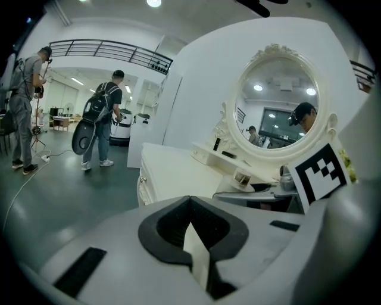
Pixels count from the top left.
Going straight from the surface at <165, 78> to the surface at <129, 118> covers 1.47 m.
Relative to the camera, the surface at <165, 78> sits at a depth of 1.41 m.
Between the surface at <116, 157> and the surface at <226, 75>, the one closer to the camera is the surface at <226, 75>.
